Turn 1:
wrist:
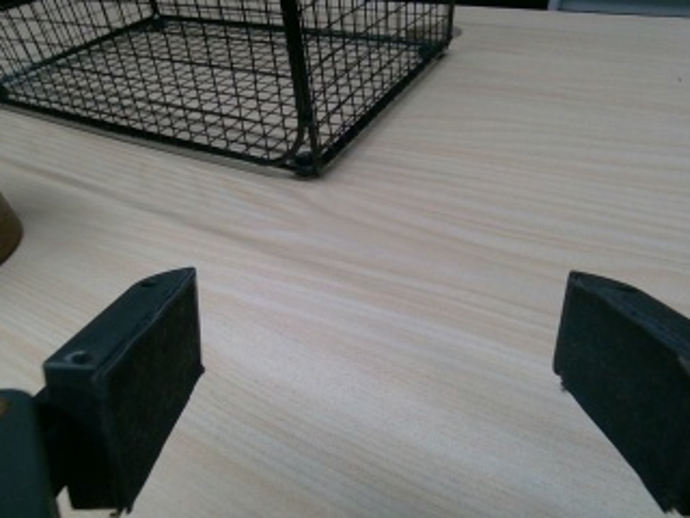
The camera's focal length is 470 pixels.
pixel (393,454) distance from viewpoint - 137 mm
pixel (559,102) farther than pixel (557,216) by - 81 mm
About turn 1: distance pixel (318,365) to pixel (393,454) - 39 mm
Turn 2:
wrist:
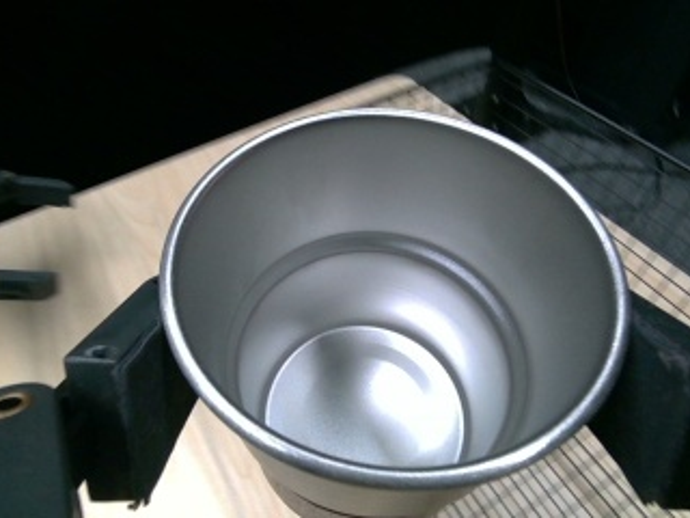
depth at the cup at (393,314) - 131 mm
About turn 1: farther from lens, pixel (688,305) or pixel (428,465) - Pixel (688,305)
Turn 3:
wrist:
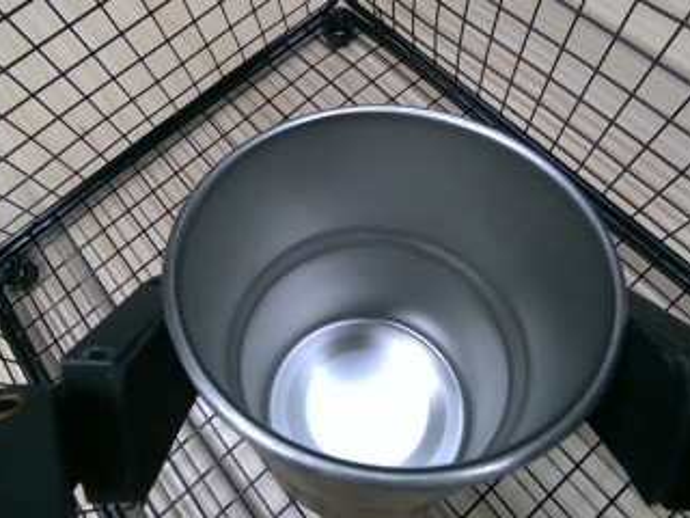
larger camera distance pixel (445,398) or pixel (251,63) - Pixel (251,63)
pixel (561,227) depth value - 82 mm
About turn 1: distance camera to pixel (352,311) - 179 mm
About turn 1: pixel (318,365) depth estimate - 162 mm
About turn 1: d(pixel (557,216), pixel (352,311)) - 106 mm
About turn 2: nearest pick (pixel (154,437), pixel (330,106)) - Pixel (154,437)
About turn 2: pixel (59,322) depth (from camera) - 376 mm
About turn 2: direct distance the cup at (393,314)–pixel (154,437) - 76 mm
